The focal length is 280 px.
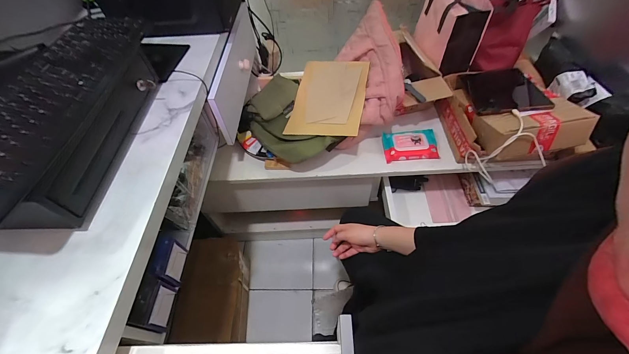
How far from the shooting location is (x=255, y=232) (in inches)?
46.43

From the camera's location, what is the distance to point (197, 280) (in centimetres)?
82.1

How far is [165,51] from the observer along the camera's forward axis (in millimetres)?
673

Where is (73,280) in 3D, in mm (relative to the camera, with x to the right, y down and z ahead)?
(-308, 133, 358)

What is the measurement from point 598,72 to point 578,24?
9.85 inches

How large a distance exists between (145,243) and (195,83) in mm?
347

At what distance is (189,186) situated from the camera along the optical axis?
0.569 metres

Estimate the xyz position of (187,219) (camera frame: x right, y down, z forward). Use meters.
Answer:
(-0.244, 0.081, 0.536)

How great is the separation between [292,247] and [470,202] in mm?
724

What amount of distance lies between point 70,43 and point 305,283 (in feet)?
3.298

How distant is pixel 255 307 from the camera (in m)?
1.059

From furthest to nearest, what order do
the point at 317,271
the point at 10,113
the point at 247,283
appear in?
the point at 317,271
the point at 247,283
the point at 10,113

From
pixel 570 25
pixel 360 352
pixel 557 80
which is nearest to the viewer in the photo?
pixel 360 352

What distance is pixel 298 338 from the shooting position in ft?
3.340

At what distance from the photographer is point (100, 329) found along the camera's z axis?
32.5cm

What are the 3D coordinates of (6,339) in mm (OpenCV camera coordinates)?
(-356, 188, 323)

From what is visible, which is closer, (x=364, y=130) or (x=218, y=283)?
(x=364, y=130)

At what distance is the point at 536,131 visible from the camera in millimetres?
601

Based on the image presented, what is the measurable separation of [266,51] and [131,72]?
60.1cm

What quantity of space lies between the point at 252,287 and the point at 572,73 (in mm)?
1219

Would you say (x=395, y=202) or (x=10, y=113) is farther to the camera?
(x=395, y=202)

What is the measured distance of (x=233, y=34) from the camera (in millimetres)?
749
